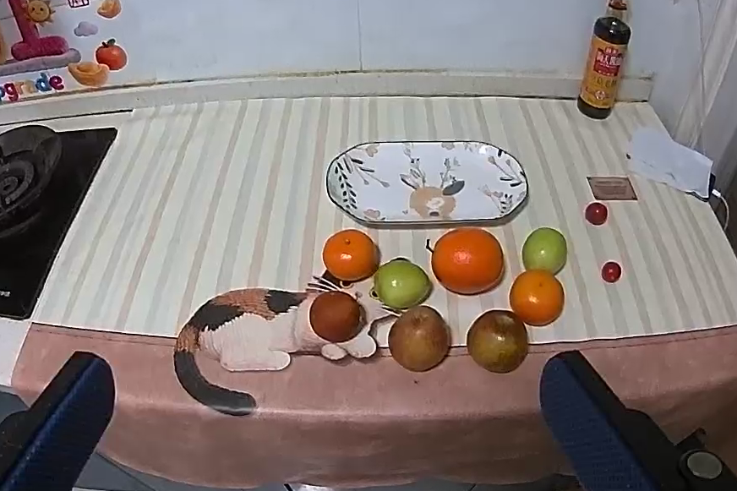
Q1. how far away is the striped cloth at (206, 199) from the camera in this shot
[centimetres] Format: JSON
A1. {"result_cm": 73.6}

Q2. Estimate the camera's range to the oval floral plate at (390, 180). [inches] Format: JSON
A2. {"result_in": 28.5}

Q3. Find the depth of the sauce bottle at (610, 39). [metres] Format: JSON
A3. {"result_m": 0.696}

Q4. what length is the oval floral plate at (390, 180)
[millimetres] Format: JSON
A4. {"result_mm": 277}

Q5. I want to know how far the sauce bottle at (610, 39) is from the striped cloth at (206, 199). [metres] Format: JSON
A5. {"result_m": 0.668}

